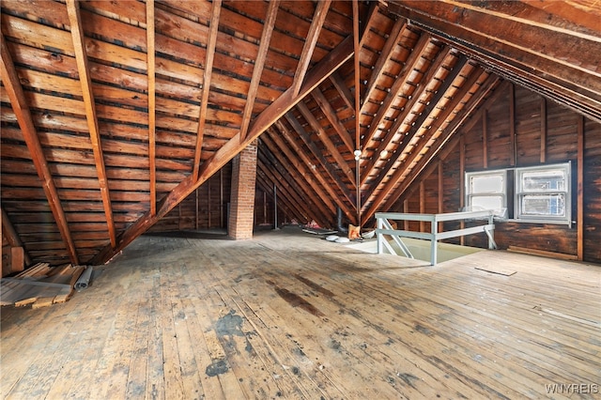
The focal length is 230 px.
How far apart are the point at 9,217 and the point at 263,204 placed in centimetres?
739

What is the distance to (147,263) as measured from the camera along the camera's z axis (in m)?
3.95

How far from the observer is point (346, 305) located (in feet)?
7.58

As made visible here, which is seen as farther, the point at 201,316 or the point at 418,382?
the point at 201,316

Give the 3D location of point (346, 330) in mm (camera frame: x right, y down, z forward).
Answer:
(375, 1070, 1877)

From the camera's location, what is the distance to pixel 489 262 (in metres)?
3.78

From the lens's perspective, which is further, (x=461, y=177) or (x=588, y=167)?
(x=461, y=177)

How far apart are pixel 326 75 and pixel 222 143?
1842 millimetres

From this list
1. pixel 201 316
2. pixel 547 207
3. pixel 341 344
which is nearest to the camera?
pixel 341 344

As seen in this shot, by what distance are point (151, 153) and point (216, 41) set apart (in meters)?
1.58

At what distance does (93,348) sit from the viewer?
5.50 ft

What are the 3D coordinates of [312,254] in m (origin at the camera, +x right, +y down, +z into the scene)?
(0.23, 1.06, 4.41)

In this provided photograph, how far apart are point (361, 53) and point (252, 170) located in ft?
12.4

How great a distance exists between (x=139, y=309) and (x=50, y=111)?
2.25 m

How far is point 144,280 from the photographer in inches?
122

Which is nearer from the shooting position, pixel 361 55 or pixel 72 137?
pixel 72 137

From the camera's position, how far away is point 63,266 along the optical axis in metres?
3.73

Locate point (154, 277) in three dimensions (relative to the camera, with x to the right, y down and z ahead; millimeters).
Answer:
(-2058, 1092, 3217)

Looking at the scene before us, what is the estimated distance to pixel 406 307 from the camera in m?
2.26

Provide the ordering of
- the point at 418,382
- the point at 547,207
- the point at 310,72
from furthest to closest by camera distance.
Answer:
the point at 547,207 → the point at 310,72 → the point at 418,382

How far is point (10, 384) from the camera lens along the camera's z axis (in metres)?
1.36

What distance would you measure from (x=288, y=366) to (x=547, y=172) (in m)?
5.81

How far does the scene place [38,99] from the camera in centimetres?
227
